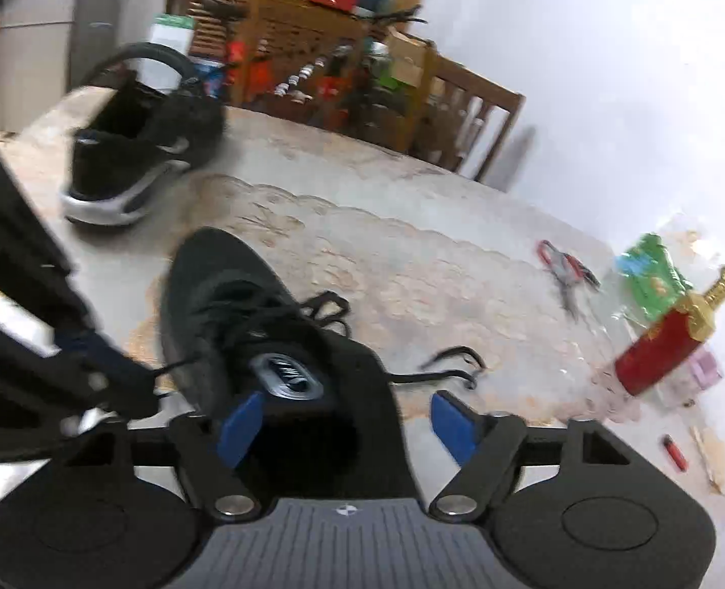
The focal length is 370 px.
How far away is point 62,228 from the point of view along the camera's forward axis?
27.8cm

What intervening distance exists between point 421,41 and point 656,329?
2.02 metres

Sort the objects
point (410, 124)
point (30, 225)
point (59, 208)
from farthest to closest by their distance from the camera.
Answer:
1. point (410, 124)
2. point (59, 208)
3. point (30, 225)

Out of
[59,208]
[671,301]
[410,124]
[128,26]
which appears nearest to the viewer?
[59,208]

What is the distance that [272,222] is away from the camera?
40.5cm

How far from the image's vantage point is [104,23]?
3.713 feet

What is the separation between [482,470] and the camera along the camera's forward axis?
0.221 feet

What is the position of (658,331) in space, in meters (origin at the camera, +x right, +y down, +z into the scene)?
(0.436, 0.050, 0.428)

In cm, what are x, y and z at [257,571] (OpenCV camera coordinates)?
(-1.3, 3.5, 3.7)

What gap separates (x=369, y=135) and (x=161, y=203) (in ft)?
4.22

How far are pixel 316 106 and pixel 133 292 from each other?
1.28 metres

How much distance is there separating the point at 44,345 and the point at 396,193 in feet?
1.63

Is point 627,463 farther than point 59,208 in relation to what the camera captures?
No

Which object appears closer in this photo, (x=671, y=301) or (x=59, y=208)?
(x=59, y=208)

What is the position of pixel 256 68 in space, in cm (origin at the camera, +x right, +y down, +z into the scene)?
(-35.1, -77.4, 108.8)

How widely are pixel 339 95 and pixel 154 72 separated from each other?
862mm

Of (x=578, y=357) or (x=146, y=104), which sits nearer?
(x=146, y=104)

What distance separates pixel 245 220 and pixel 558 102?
4.138 ft

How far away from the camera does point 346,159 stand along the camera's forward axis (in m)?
0.58

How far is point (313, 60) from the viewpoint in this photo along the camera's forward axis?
1.10m

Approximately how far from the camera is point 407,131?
3.774 feet

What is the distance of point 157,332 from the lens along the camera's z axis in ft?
0.86

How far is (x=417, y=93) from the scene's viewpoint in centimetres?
106.6
